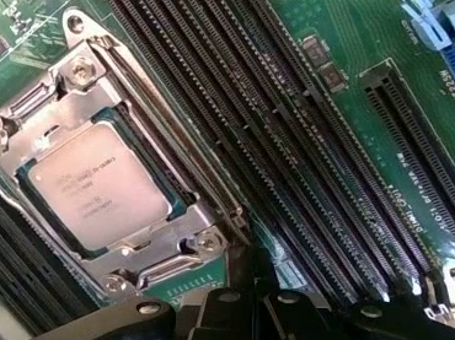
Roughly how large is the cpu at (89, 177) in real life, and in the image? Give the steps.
Actual size ≈ 4.0 cm
Opposite edges: (62, 141), (132, 234)
Size in pixels = √((132 - 62)² + (234 - 141)²) = 116 px
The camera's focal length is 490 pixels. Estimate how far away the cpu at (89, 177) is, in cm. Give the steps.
Distance from the camera = focal length · actual size / size in pixels = 490 · 4.0 / 116 = 16.9 cm
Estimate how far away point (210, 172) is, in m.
0.156
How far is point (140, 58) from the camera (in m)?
0.149
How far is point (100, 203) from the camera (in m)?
0.166
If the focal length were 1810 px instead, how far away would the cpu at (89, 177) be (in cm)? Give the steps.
Distance from the camera = focal length · actual size / size in pixels = 1810 · 4.0 / 116 = 62.4 cm
